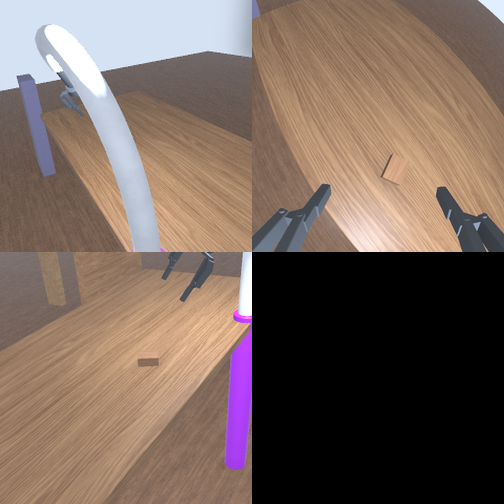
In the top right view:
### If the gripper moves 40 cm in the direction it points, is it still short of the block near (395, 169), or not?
No

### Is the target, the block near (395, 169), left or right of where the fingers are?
Right

